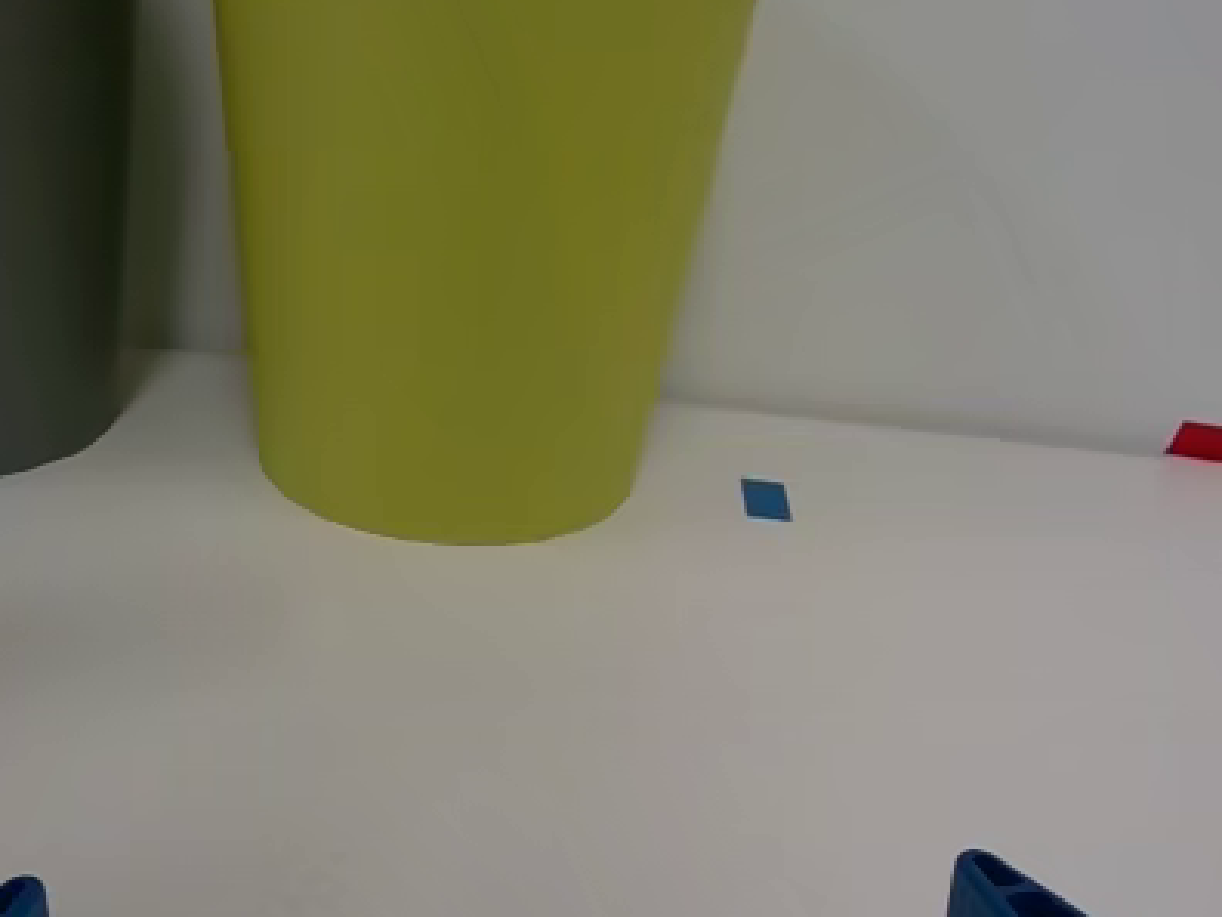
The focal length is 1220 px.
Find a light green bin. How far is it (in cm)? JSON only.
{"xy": [473, 152], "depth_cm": 37.2}
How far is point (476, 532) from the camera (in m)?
0.450
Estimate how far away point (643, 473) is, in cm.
52.7
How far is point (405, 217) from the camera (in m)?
0.385
